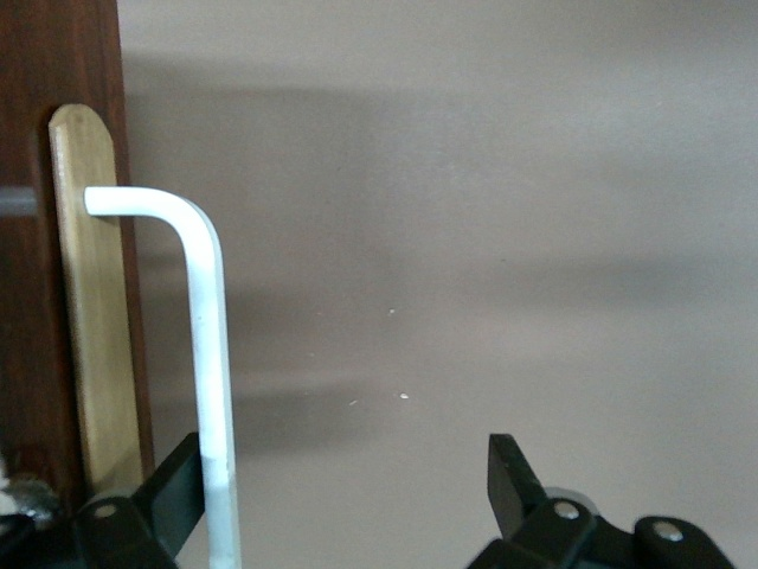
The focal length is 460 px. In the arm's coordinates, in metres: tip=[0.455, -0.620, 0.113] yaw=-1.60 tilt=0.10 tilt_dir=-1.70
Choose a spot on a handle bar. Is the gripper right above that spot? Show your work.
Handle bar: pixel (207, 357)
Spot straight below the gripper: (345, 370)
Error right in the picture ≈ -0.039 m
Error up in the picture ≈ 0.048 m
Picture right, in the arm's axes = (cos(yaw), sin(yaw)) = (cos(-1.60), sin(-1.60)) = (-0.029, -1.000)
Picture up, in the arm's axes = (-sin(yaw), cos(yaw)) = (1.000, -0.029)
Move = error right × picture right + error up × picture up = -0.039 × (-0.029, -1.000) + 0.048 × (1.000, -0.029) = (0.049, 0.038) m
Goal = tip + move = (0.455, -0.620) + (0.049, 0.038) = (0.504, -0.582) m
Length of the move = √(0.049² + 0.038²) = 0.062 m
Lined up (within 0.02 m)? 0.062 ≥ 0.02, so no
